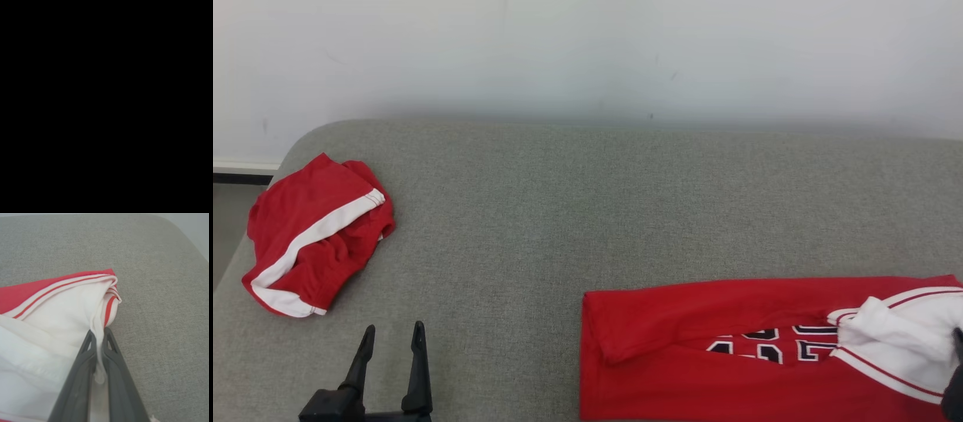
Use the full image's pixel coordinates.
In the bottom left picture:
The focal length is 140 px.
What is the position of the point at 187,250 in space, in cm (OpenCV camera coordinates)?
(15.0, -12.2, 26.0)

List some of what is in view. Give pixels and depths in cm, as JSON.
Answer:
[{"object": "white panel", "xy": [20, 344], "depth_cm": 11.5}]

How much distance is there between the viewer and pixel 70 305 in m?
0.143

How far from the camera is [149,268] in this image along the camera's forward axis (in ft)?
0.697

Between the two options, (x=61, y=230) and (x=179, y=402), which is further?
(x=61, y=230)

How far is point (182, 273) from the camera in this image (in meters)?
0.215

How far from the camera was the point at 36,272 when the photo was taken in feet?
0.617

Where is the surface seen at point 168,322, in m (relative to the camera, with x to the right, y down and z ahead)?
(0.076, 0.005, 0.165)

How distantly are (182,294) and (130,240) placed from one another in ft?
0.435

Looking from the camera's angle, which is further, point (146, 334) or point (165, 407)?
point (146, 334)

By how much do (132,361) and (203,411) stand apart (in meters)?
0.078

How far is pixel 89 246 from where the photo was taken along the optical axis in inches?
9.01

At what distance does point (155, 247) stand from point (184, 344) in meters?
0.178

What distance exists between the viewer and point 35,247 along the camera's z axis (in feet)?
0.717

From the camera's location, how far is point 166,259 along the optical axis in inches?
9.06

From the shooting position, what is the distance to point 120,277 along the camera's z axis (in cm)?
19.5

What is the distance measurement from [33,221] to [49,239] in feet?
0.255

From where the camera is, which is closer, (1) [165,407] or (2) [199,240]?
(1) [165,407]
